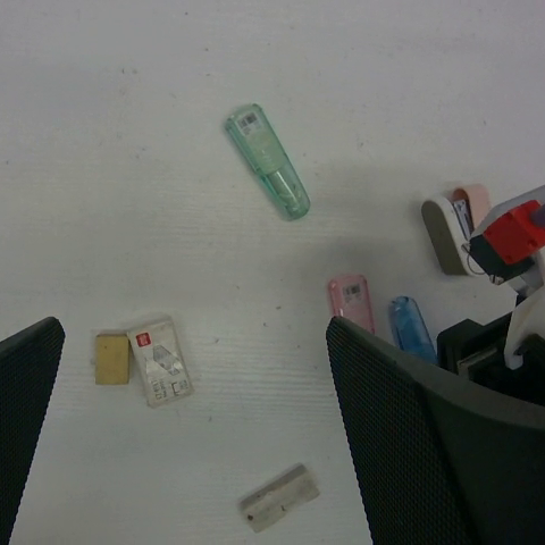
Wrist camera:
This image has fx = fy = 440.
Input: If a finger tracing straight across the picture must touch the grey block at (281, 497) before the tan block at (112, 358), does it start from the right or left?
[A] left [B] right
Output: B
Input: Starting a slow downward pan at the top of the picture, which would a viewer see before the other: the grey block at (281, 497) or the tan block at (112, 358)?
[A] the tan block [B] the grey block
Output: A
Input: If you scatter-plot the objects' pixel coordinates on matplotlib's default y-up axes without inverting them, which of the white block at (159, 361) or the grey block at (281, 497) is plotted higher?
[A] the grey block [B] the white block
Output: A
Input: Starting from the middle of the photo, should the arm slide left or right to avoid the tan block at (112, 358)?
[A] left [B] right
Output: B
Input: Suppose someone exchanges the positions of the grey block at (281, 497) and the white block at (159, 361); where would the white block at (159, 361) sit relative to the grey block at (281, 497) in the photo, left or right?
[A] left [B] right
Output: B
